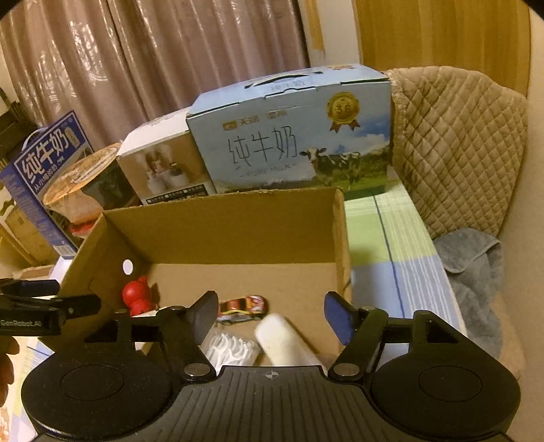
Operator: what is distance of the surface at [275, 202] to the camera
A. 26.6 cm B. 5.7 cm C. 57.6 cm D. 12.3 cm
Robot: A. 26.6 cm
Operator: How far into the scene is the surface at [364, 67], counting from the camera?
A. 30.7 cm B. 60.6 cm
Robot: A. 30.7 cm
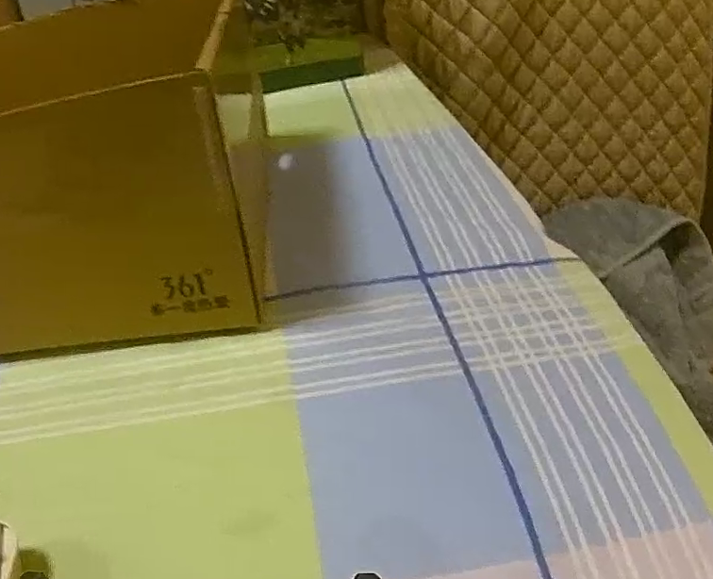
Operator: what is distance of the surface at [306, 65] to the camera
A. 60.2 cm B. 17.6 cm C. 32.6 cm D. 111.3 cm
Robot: A. 60.2 cm
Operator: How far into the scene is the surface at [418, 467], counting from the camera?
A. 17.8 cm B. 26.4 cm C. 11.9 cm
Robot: B. 26.4 cm
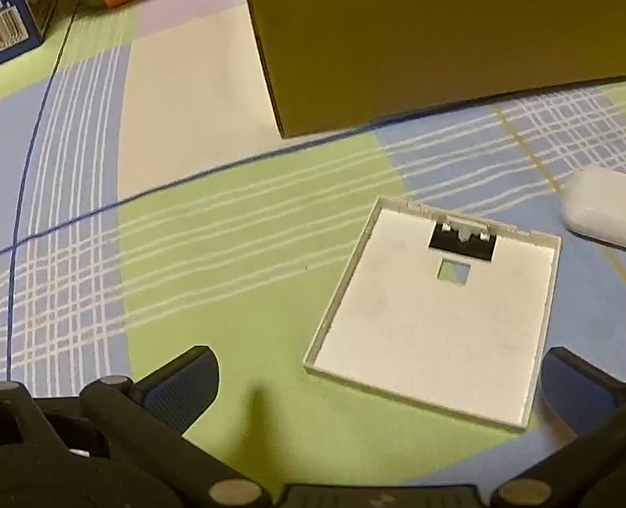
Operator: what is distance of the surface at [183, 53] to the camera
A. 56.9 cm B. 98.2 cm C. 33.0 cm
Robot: C. 33.0 cm
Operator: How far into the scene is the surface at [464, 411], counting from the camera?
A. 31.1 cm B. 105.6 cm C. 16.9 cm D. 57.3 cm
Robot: C. 16.9 cm
